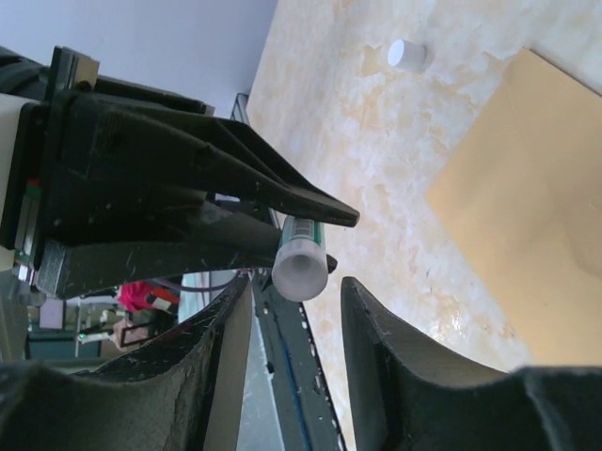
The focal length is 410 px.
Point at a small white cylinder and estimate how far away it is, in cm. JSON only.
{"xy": [407, 53], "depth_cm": 29.5}
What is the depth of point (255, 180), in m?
0.16
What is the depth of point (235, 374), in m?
0.10
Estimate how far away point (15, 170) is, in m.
0.12
